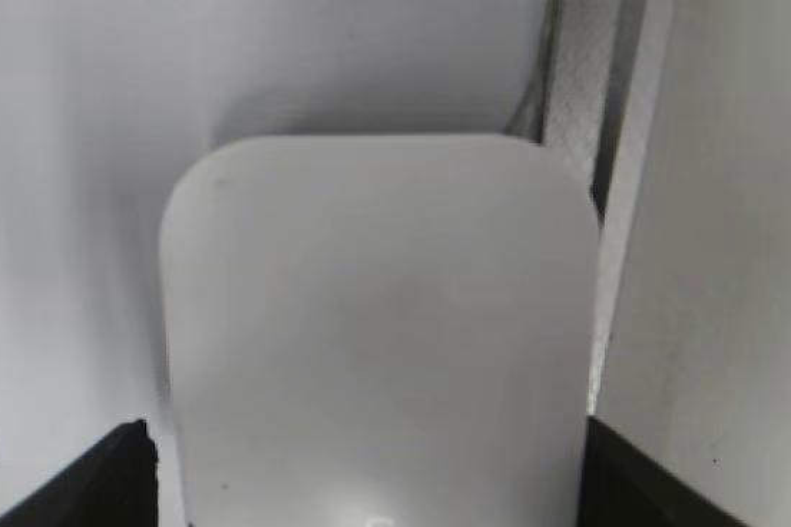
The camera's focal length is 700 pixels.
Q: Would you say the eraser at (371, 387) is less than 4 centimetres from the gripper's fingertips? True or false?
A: True
